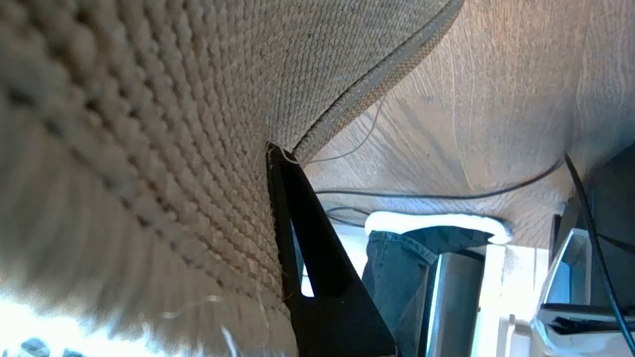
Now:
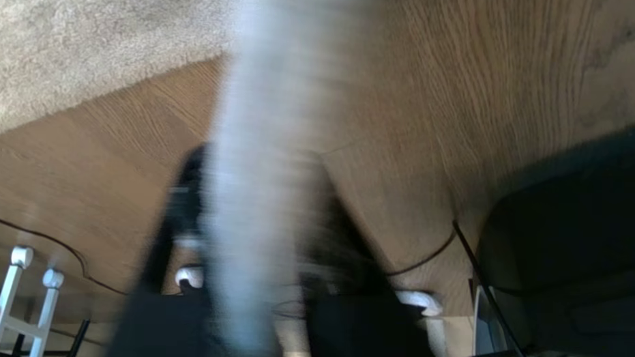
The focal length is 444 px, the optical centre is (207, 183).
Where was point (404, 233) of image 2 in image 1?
[496, 158]
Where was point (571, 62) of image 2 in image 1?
out of view
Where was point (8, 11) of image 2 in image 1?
out of view
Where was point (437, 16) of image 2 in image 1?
out of view
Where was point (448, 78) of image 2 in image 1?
out of view
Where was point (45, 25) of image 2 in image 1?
out of view
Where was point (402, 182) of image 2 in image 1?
[514, 104]
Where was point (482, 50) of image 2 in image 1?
out of view
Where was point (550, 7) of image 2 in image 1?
out of view
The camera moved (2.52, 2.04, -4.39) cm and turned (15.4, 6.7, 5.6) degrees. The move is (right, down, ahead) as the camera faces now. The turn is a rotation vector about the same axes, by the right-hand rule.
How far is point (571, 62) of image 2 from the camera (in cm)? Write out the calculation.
In image 1: out of view, so can't triangulate
Depth by eye ≈ 39.2 cm
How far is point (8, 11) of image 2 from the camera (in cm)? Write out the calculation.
In image 1: out of view, so can't triangulate
Depth by eye ≈ 39.3 cm
